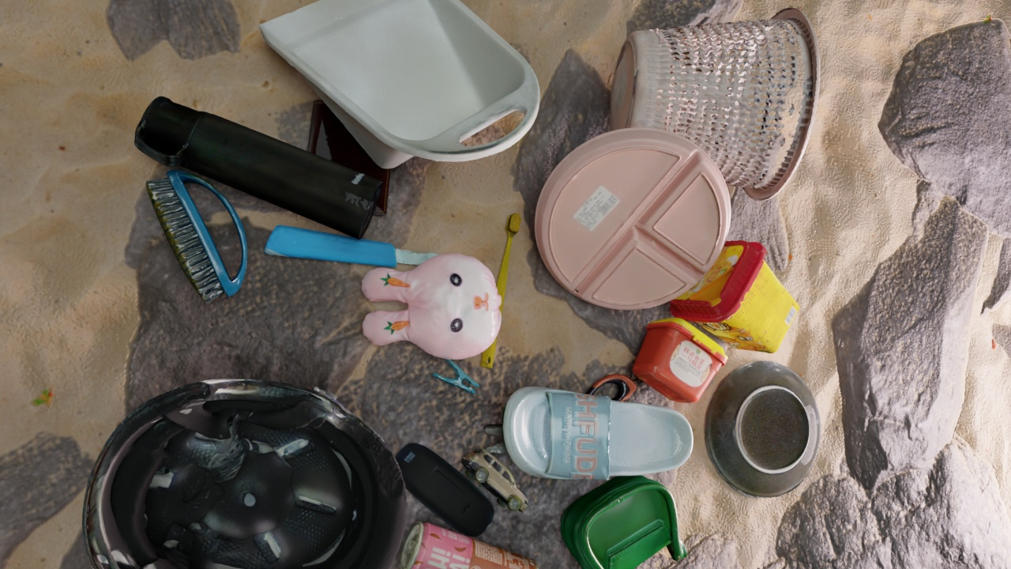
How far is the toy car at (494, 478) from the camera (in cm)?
82.5
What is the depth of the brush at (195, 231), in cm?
75.7
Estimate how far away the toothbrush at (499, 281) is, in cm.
86.4
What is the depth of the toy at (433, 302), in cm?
82.2
